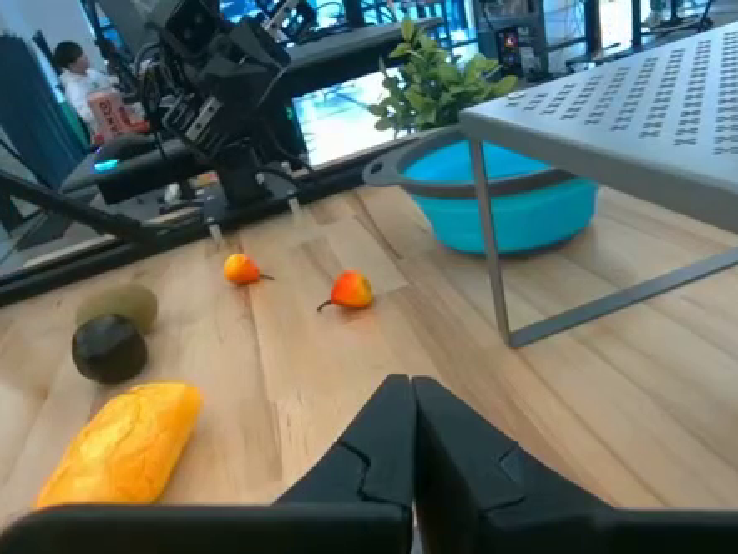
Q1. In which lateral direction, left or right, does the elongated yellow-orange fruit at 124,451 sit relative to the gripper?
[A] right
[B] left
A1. [B]

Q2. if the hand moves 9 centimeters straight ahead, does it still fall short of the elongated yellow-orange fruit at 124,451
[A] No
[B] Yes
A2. [B]

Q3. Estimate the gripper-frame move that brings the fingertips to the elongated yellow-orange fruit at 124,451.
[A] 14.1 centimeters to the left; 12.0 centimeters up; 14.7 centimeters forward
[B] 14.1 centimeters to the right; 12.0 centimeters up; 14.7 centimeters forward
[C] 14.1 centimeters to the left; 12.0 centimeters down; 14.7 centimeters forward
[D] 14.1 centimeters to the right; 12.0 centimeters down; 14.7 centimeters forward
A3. [C]

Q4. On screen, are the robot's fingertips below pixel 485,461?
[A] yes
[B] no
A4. [B]

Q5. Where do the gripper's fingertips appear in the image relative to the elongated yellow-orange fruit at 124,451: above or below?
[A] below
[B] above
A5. [B]

